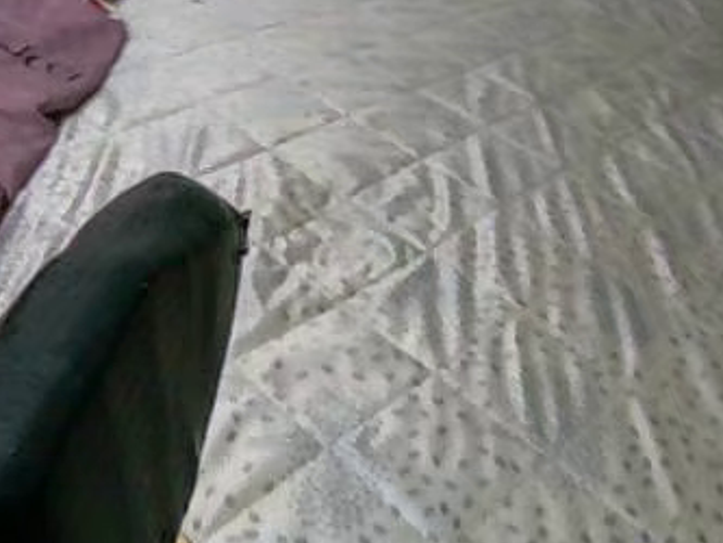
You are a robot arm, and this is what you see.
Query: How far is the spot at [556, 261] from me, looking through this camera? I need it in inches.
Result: 29 inches.
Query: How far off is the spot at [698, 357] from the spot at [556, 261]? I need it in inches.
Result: 5 inches.
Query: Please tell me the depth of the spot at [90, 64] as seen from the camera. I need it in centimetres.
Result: 87 centimetres.
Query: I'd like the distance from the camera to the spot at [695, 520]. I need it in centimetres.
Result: 55 centimetres.
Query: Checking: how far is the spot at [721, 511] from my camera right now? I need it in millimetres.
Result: 552 millimetres.
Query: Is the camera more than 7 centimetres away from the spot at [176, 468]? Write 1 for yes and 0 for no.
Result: 1
